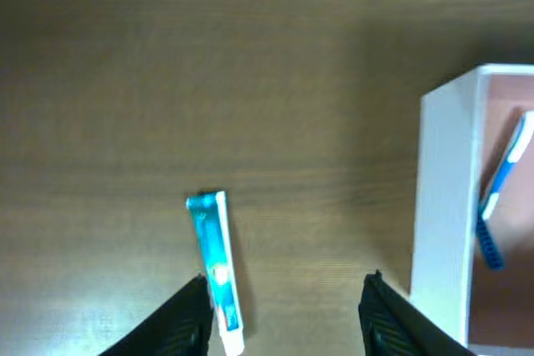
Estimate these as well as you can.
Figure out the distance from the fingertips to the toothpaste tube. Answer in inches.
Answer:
Distance is 8.3 inches.
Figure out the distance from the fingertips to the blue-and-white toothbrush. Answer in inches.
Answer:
Distance is 11.6 inches.
